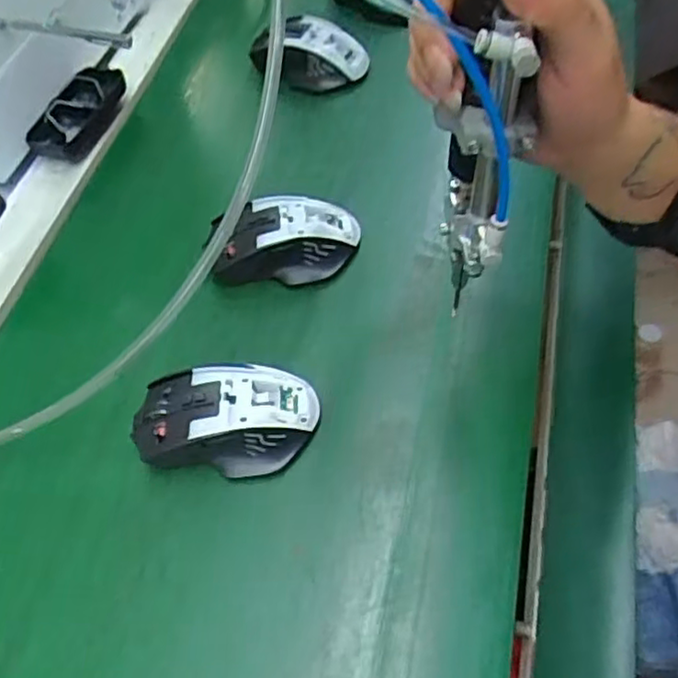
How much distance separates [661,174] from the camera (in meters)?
0.348

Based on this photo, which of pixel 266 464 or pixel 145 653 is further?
pixel 266 464

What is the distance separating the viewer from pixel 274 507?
0.410 m

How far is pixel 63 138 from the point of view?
60.6cm

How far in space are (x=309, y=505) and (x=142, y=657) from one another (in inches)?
4.85

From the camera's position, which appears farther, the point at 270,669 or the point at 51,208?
the point at 51,208

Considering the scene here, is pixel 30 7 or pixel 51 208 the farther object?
pixel 30 7

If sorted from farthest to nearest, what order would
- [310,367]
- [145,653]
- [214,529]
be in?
[310,367] > [214,529] > [145,653]

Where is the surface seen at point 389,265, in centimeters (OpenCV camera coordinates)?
(4.0, -5.7, 51.9)

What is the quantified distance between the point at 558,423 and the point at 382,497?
0.395ft

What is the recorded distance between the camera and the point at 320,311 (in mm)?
489

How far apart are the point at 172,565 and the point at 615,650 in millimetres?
250

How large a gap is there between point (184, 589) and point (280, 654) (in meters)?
0.069

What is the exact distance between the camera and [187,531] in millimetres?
409

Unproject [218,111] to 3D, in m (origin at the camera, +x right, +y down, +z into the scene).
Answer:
(-0.124, -0.234, 0.690)

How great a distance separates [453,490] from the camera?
16.24 inches

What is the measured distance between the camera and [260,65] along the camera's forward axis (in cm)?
66.2

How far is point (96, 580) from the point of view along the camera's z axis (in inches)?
15.73

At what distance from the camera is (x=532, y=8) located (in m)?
0.246

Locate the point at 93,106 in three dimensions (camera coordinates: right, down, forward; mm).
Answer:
(-233, -221, 636)

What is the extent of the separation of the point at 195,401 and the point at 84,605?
0.439 ft

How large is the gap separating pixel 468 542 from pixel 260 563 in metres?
0.123

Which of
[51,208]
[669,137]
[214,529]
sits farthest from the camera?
[51,208]
